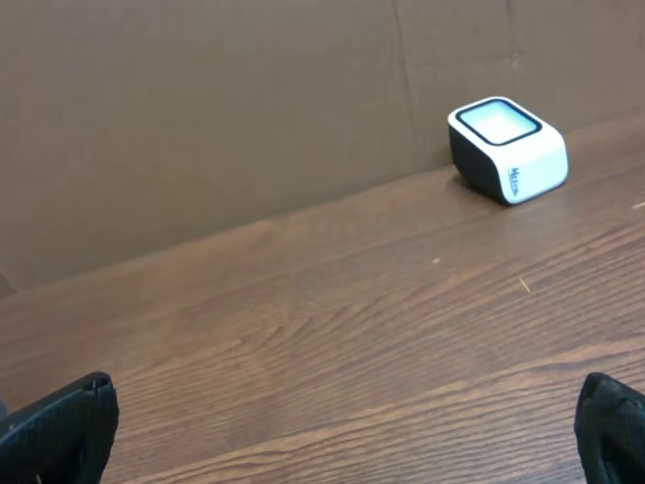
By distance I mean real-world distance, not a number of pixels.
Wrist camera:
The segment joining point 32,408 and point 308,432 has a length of 9.8 inches.
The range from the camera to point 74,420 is 3.3 inches.
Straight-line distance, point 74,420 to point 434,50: 22.8 inches.
